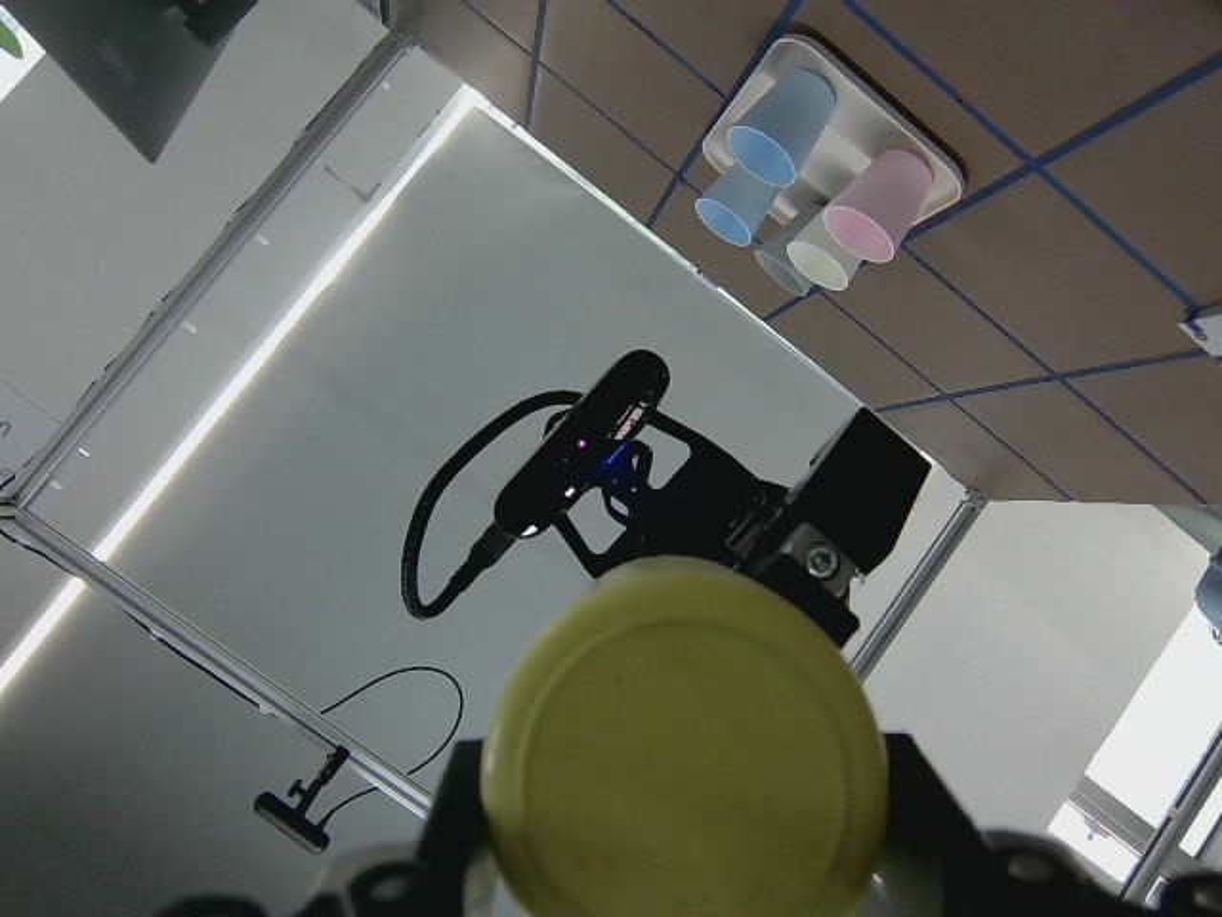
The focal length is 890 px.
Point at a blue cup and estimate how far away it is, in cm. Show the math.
Pixel: (774, 138)
Edge pixels: (760, 98), (812, 149)
Size in the image = √((812 - 760)² + (149 - 98)²) = 73 px
Actual size ≈ 6.6 cm
Distance = focal length × actual size / size in the image = 890 × 6.6 / 73 = 80.5 cm
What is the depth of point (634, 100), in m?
1.078
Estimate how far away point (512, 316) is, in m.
2.497
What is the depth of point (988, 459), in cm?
132.8
